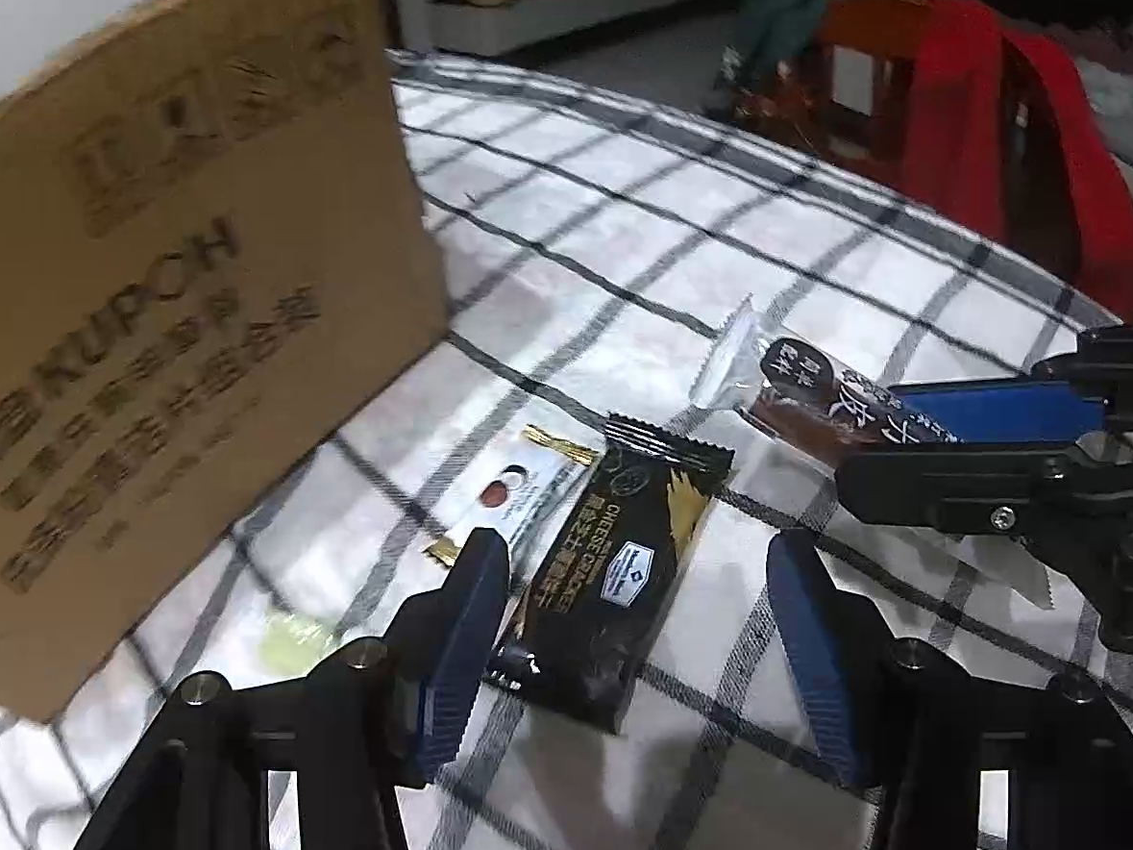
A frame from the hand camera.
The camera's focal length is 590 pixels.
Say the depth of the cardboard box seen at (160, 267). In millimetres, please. It's about 105mm away.
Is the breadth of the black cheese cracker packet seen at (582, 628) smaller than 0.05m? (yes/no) Yes
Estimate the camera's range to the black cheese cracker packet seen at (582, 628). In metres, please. It's 0.144m away.
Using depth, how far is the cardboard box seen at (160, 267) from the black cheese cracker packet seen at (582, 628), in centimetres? They're about 14.0cm apart.
